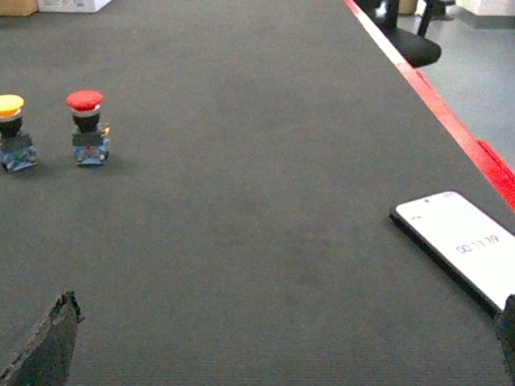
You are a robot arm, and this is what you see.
**Question:** From the wrist camera view, how far is the phone from the fingertips?
**Answer:** about 41.4 cm

